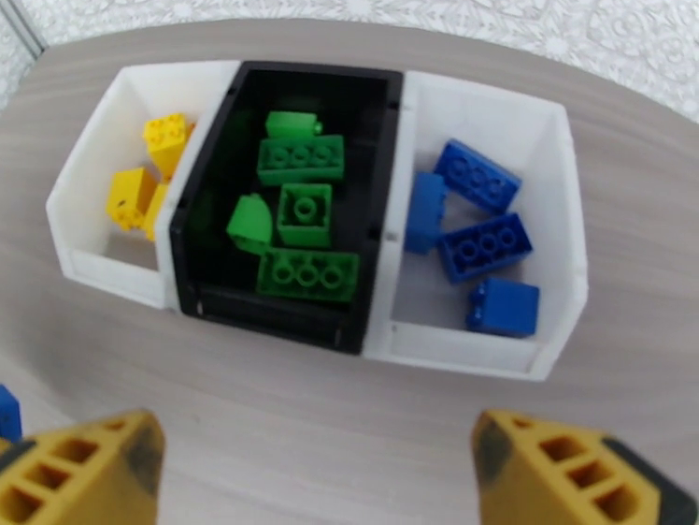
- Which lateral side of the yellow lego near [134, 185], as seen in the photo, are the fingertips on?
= right
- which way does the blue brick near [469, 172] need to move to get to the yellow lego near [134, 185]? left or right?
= left
